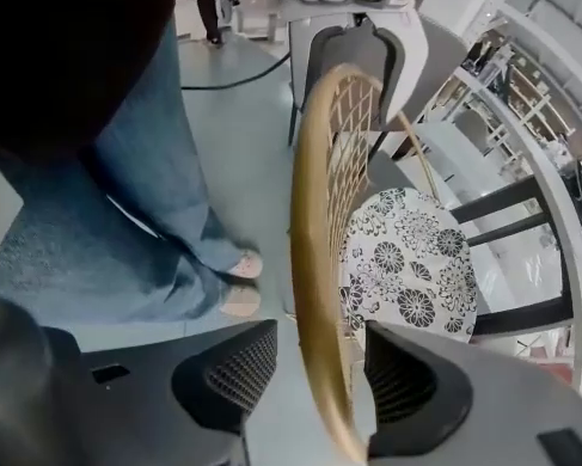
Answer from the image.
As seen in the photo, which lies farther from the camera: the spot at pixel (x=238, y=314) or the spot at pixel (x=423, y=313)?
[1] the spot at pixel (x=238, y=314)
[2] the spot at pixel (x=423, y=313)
[1] the spot at pixel (x=238, y=314)
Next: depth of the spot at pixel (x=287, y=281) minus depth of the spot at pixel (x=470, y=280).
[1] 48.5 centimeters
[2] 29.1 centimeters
[1] 48.5 centimeters
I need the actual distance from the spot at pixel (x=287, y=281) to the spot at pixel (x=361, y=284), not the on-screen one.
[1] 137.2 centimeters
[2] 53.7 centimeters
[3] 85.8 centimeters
[2] 53.7 centimeters
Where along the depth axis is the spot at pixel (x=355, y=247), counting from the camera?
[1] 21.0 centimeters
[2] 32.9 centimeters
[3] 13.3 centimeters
[2] 32.9 centimeters
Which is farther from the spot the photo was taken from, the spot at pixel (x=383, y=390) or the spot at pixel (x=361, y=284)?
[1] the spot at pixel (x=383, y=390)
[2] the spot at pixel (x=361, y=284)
[2] the spot at pixel (x=361, y=284)
